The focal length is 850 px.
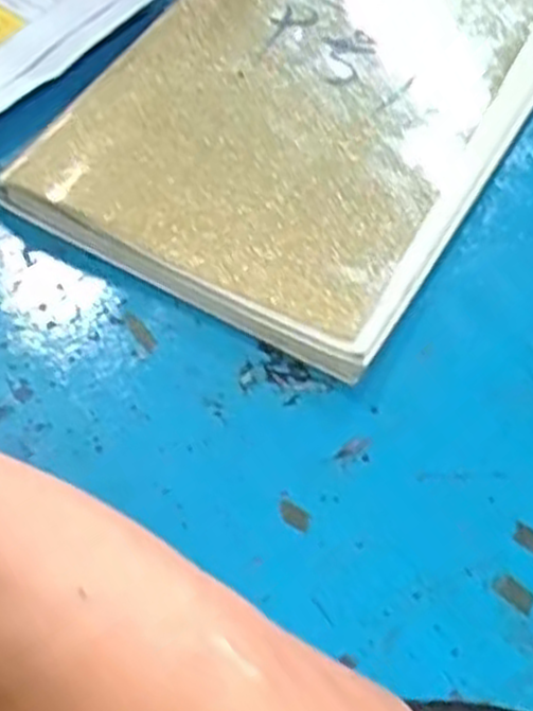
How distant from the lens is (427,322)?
346 mm

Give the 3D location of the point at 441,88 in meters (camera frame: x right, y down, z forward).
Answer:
(0.082, -0.126, 0.406)

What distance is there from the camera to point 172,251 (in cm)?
35.4

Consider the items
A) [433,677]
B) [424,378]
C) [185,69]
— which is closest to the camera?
[433,677]

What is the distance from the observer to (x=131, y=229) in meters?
0.358

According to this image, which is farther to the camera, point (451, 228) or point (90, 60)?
point (90, 60)

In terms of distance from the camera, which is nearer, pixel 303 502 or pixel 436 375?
pixel 303 502

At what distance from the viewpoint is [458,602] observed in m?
0.287

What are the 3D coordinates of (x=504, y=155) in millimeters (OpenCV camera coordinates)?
(108, -91, 390)

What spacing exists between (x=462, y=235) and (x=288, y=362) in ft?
0.330

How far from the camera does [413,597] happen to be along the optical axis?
28.7 centimetres

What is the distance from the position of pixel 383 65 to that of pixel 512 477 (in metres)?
0.209

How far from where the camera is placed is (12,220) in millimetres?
361

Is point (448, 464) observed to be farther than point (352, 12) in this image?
No

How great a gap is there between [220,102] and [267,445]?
0.161m

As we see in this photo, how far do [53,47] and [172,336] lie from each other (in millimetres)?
166

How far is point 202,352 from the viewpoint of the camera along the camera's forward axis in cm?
33.6

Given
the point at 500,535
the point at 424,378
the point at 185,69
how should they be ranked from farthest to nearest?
1. the point at 185,69
2. the point at 424,378
3. the point at 500,535

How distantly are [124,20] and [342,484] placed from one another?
257 millimetres

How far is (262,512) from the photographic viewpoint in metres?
0.300

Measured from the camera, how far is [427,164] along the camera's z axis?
0.378 m

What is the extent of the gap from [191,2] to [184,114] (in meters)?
0.078

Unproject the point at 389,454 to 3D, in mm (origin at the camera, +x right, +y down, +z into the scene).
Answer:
(46, 37, 316)
